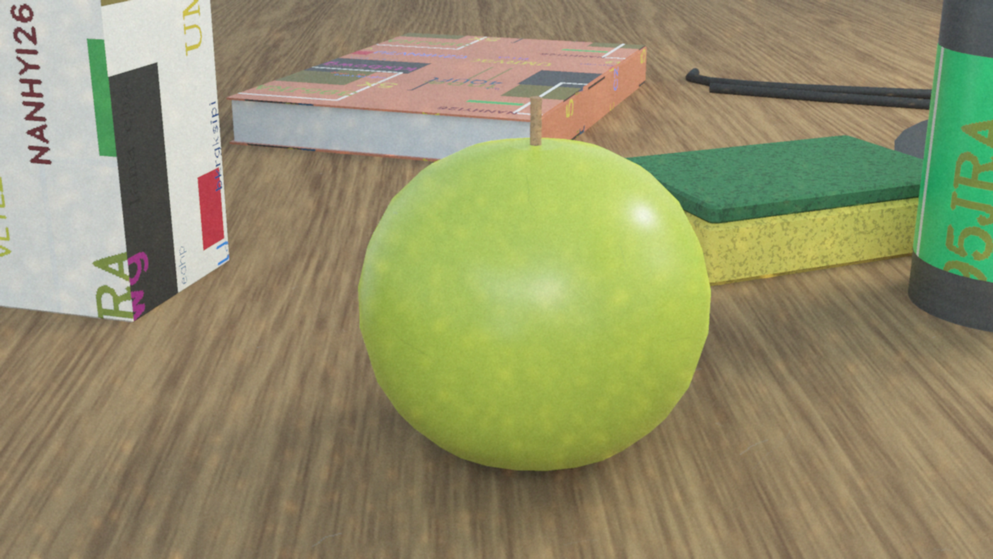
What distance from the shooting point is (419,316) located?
244mm

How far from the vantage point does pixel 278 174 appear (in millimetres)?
522

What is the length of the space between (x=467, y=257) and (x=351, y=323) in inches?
4.96

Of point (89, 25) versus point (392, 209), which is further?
point (89, 25)

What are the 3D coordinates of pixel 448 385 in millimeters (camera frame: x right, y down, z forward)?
(-10, 21, 244)

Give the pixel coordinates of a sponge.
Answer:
(793, 204)

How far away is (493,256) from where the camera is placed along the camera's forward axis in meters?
0.239

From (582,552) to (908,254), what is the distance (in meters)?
0.222

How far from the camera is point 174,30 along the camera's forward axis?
0.365 metres

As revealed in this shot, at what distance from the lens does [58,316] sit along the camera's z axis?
14.36 inches

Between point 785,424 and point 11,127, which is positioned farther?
point 11,127

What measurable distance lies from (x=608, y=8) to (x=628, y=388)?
2.771ft

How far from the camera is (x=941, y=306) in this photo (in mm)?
363

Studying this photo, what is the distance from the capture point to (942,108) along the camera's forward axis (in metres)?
0.352

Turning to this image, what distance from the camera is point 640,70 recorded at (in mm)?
707

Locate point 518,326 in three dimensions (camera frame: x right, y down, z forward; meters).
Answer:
(0.004, 0.009, 0.237)

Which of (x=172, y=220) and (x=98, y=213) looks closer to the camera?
(x=98, y=213)

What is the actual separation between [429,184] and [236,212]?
0.228m
